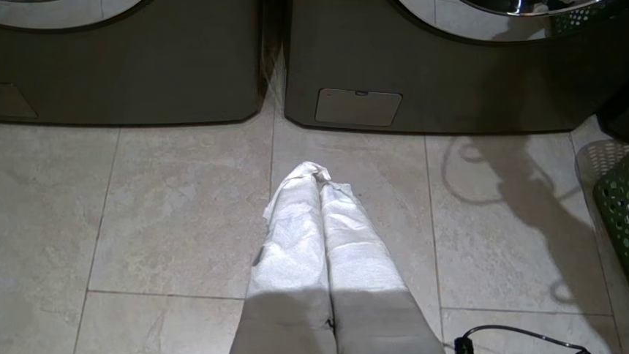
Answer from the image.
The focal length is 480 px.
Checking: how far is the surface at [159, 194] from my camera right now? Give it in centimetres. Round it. The surface at [159, 194] sits about 98 centimetres away.
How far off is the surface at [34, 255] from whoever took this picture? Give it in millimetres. About 894 millimetres.
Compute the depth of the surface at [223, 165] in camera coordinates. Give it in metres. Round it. It's 1.03 metres away.
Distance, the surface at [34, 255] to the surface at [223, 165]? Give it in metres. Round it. ~0.43 metres
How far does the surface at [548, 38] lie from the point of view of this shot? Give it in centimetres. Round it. Somewhere near 83 centimetres.
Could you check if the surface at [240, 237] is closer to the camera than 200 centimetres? yes
